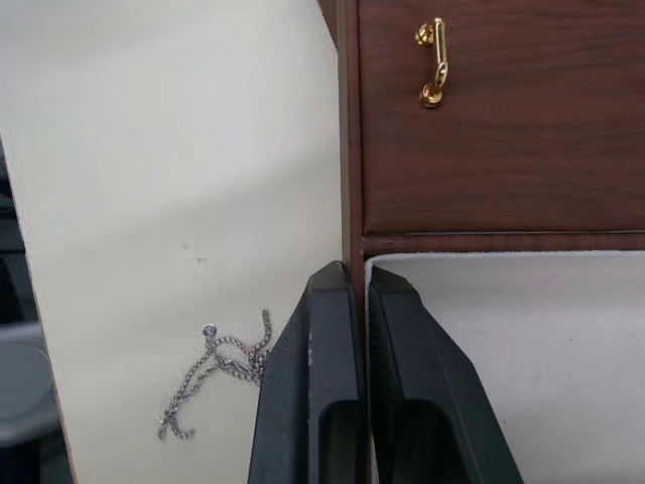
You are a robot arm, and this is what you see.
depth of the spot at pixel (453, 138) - 9.0 cm.
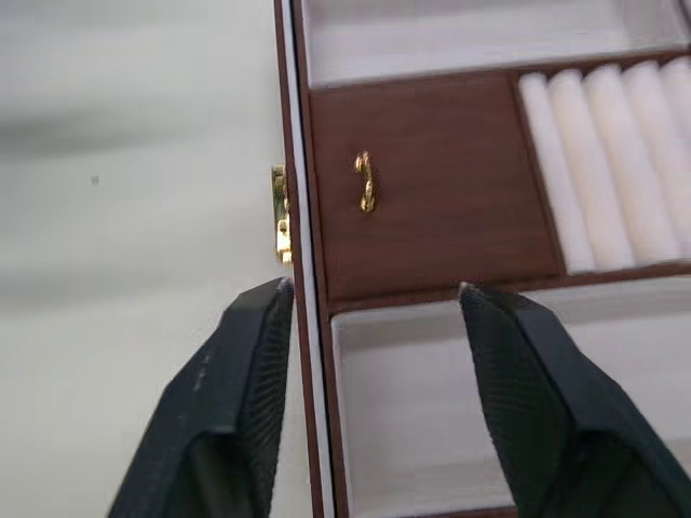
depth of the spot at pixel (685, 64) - 16.6 cm.
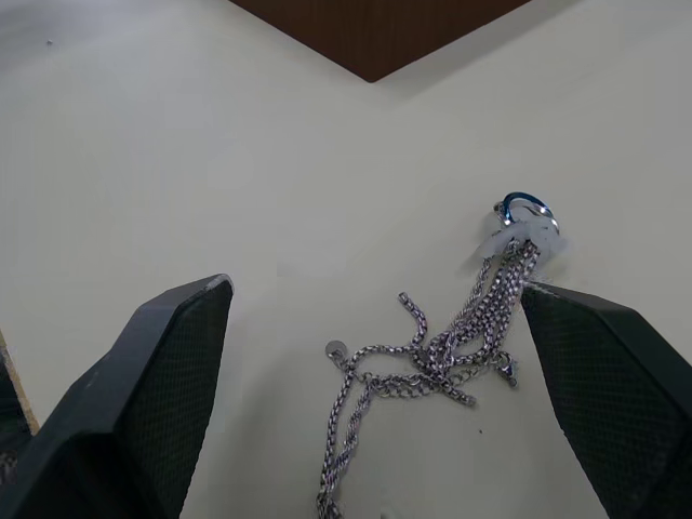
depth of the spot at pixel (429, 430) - 10.8 cm.
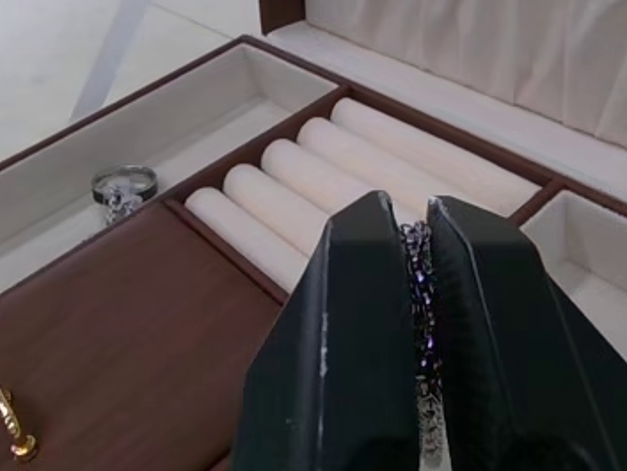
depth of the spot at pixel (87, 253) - 22.0 cm.
